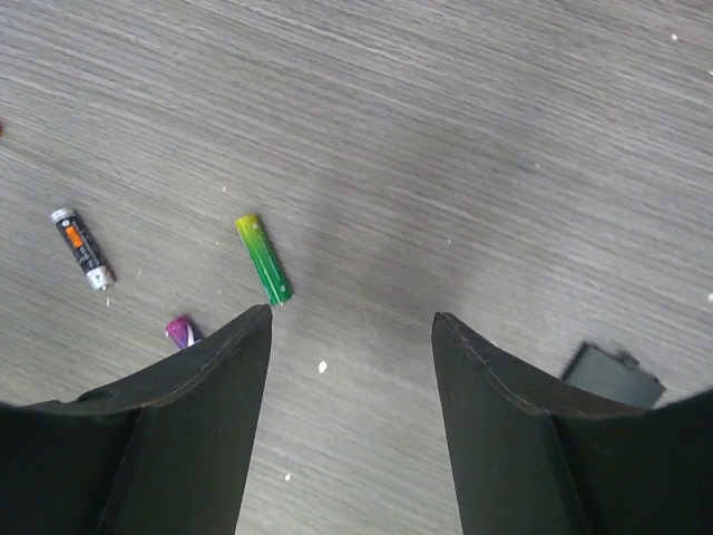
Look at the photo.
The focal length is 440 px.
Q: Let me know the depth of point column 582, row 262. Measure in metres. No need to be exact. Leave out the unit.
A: 0.19
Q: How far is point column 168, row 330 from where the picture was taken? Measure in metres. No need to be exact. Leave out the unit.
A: 0.21
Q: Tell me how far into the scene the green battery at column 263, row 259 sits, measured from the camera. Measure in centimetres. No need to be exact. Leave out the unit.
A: 20
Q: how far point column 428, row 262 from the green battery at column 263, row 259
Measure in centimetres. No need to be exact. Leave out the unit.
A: 7
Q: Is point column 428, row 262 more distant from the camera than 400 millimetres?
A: no
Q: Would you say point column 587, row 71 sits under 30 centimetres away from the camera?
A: yes
